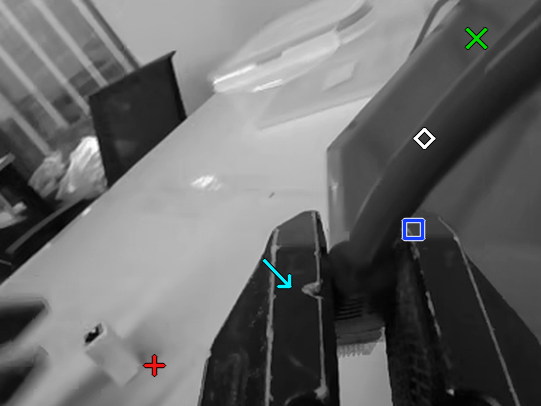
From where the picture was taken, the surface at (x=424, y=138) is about 0.059 metres away.
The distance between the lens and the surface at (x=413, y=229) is 0.079 metres.
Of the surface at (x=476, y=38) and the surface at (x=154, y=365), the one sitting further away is the surface at (x=154, y=365).
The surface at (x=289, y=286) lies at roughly 0.071 metres from the camera.
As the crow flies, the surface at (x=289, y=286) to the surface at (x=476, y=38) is 0.259 metres.
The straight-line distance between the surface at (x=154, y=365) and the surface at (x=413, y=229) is 0.291 metres.
